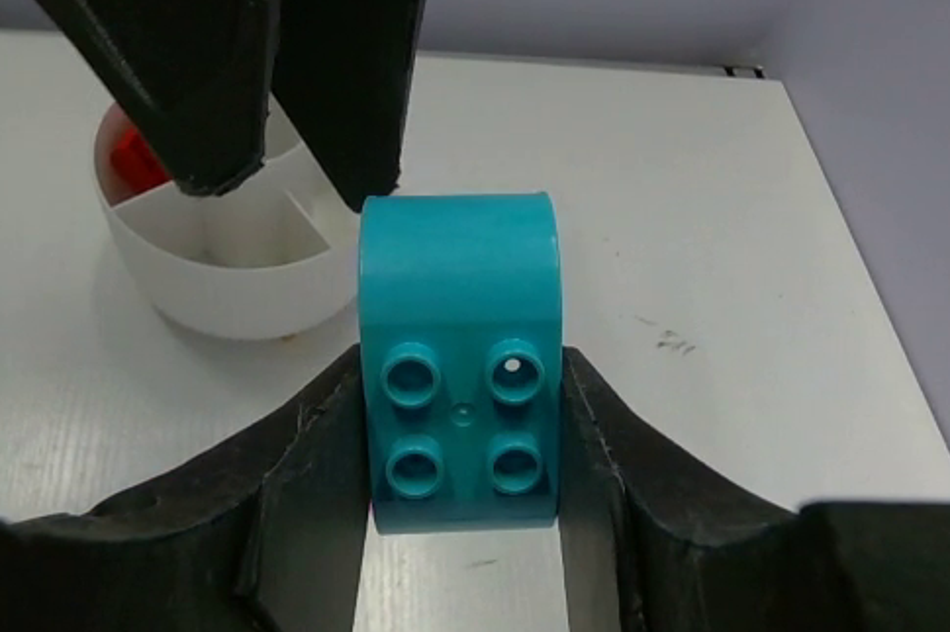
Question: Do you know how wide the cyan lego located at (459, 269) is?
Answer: 32 mm

